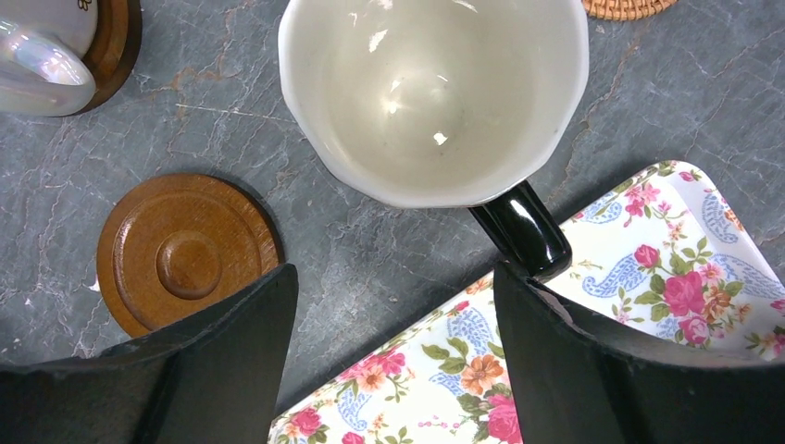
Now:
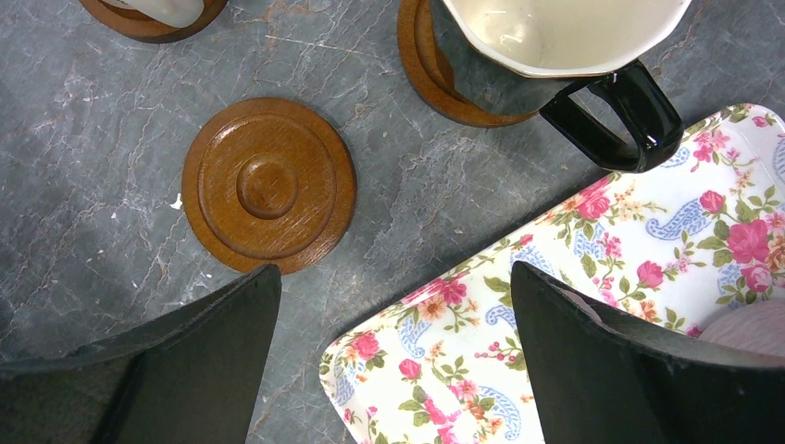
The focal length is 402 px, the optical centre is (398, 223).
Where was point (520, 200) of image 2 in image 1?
[454, 264]
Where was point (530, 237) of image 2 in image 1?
[466, 303]
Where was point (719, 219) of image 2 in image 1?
[655, 273]
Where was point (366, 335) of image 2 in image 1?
[305, 411]
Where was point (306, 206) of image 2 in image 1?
[232, 284]
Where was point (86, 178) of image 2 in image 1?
out of view
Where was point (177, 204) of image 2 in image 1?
[96, 286]
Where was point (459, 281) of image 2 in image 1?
[396, 351]
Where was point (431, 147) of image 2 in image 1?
[359, 214]
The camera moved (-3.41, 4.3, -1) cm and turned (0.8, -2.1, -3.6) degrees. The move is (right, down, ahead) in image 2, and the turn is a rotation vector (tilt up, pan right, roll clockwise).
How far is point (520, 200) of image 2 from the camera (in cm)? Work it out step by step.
In image 1: (454, 264)
Lens distortion: small
With the camera's turn undone = (454, 264) rotated by (-0.8, 2.1, 3.6) degrees = (466, 274)
Disparity in y = 274 - 200 = 74 px
Pixels from centre = 274 - 223 = 51 px
Depth = (focal length · move down - pixels from centre · move ahead) / disparity = (402 · 4.3 - 51 · (-1)) / 74 = (1728.6 - (-51)) / 74 = 1779.6 / 74 = 24.0 cm
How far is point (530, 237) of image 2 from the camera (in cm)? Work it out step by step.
In image 1: (466, 303)
Lens distortion: small
With the camera's turn undone = (466, 303) rotated by (-0.8, 2.1, 3.6) degrees = (476, 314)
Disparity in y = 314 - 237 = 77 px
Pixels from centre = 314 - 223 = 91 px
Depth = (focal length · move down - pixels from centre · move ahead) / disparity = (402 · 4.3 - 91 · (-1)) / 77 = (1728.6 - (-91)) / 77 = 1819.6 / 77 = 23.6 cm
